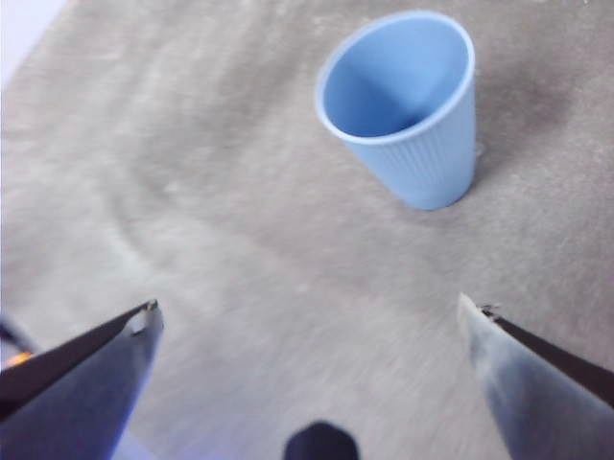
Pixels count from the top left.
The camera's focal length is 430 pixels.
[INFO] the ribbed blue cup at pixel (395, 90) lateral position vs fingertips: 52 mm to the right.
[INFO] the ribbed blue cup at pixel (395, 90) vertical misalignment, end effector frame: 54 mm up.
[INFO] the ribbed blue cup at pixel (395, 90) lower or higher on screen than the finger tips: Higher.
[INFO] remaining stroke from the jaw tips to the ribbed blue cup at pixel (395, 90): 189 mm.
